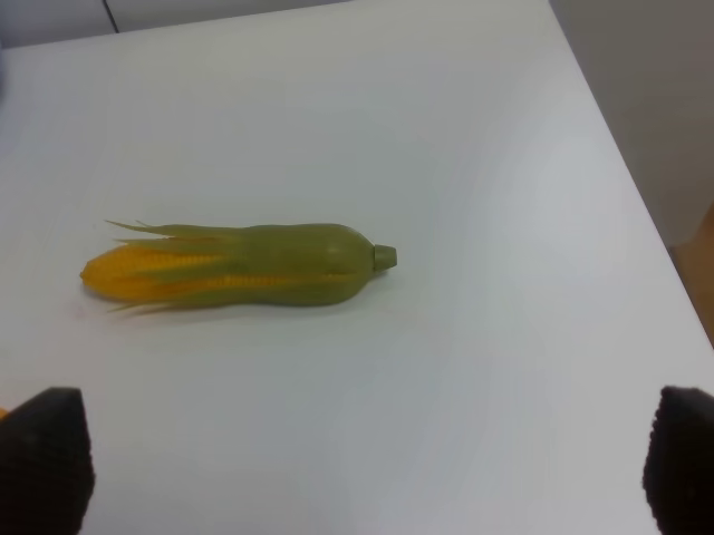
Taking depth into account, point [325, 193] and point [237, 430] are 0.189 m apart.
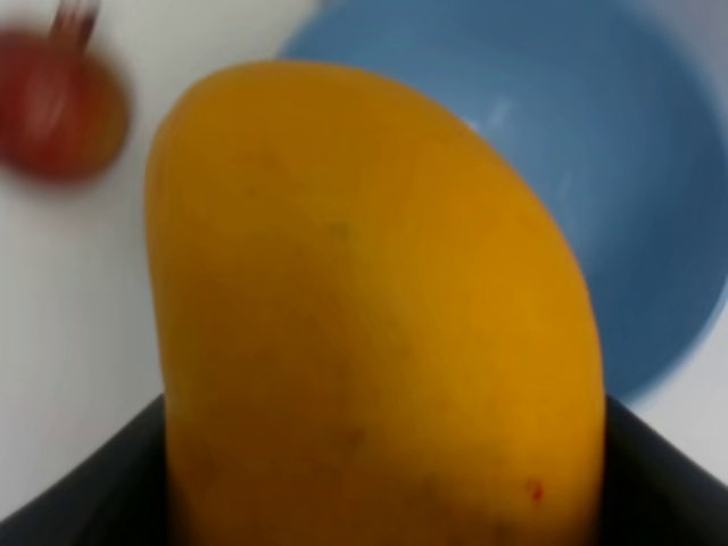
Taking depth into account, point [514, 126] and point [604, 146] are 0.046 m apart.
